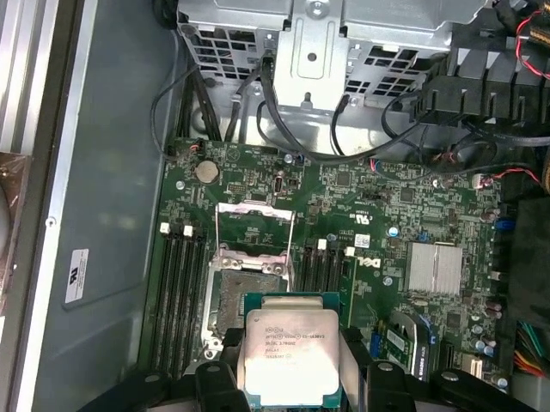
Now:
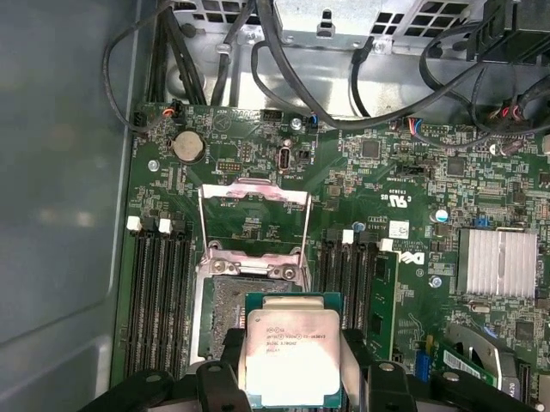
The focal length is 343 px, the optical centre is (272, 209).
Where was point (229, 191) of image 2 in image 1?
[237, 208]
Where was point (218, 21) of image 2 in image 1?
[233, 77]
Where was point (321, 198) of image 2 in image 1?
[305, 215]
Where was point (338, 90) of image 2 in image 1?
[322, 132]
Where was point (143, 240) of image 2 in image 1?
[170, 241]
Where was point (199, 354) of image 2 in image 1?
[208, 328]
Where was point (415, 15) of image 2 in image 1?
[378, 83]
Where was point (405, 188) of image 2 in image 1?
[368, 210]
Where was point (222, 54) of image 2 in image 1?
[234, 102]
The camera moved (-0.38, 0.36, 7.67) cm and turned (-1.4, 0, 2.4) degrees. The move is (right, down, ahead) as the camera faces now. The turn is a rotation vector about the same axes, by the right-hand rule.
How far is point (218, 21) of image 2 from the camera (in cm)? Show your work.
Match in image 1: (233, 77)
Lens distortion: small
Corrected for the turn = (233, 77) rotated by (1.4, 0, -2.4) degrees = (227, 69)
Shift in y = 69 - 21 = 48 px
Pixels from centre = 69 - 209 = -140 px
Depth = (focal length * move down - pixels from centre * move ahead) / shift = (343 * 0.36 - (-140) * 7.67) / 48 = (123.48 - (-1073.8)) / 48 = 1197.28 / 48 = 24.9 cm
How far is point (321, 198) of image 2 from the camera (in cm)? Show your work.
Match in image 1: (305, 215)
Lens distortion: small
Corrected for the turn = (305, 215) rotated by (1.4, 0, -2.4) degrees = (305, 205)
Shift in x = 305 - 321 = -16 px
Pixels from centre = 305 - 272 = 33 px
Depth = (focal length * move right - pixels from centre * move ahead) / shift = (343 * (-0.38) - 33 * 7.67) / (-16) = (-130.34 - 253.11) / (-16) = -383.45 / (-16) = 24.0 cm
